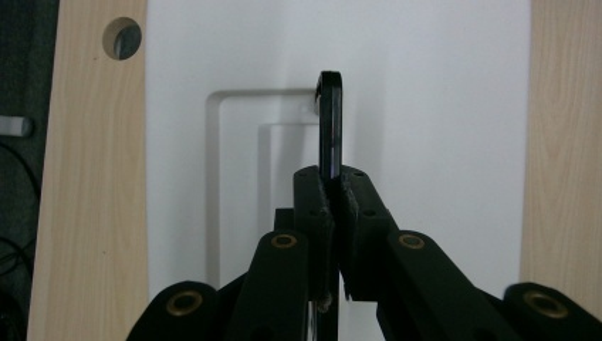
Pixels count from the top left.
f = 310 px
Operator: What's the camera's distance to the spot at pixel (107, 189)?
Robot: The depth is 34.3 cm.
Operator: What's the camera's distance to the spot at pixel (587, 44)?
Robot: The depth is 27.9 cm.
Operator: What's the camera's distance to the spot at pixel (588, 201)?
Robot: The depth is 27.4 cm.
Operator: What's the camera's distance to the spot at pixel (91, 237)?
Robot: The depth is 34.4 cm.
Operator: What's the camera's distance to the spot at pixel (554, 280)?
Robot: The depth is 27.5 cm.
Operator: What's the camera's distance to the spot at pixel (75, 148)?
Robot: The depth is 35.2 cm.
